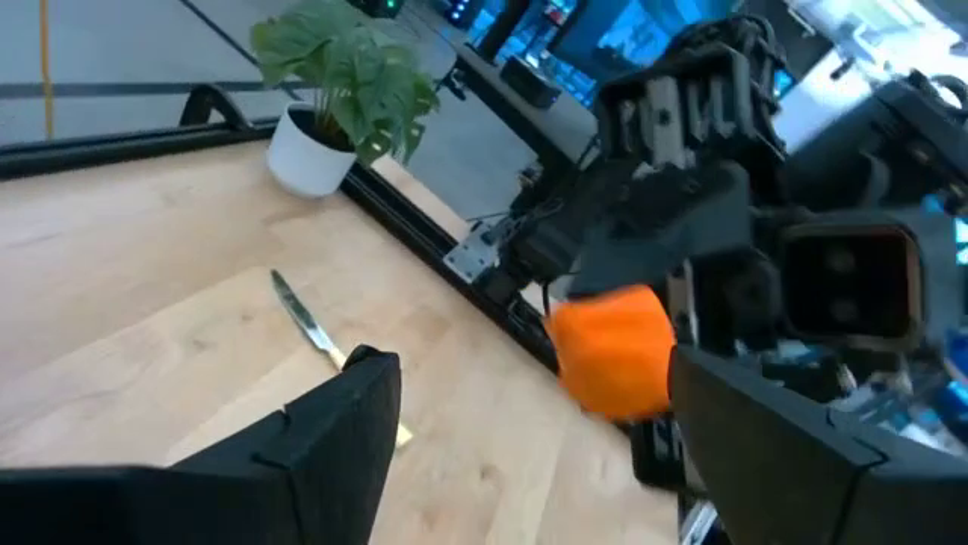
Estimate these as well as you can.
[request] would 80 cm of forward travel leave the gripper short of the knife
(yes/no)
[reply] no
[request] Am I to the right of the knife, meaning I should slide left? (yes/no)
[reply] yes
